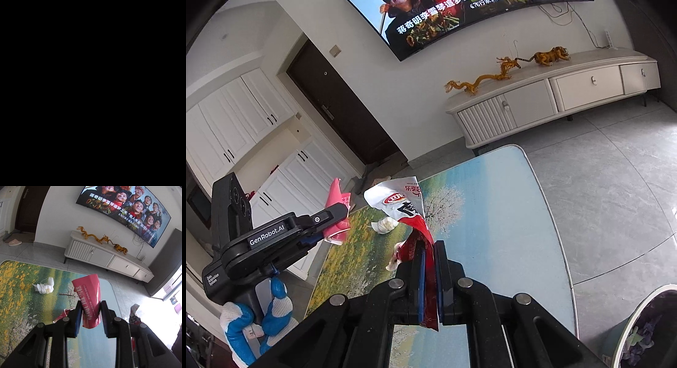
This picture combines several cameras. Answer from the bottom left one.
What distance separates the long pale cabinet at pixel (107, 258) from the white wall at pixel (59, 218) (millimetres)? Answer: Around 908 mm
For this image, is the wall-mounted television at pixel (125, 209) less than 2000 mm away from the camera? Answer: Yep
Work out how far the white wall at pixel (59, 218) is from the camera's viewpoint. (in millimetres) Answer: Around 940 mm
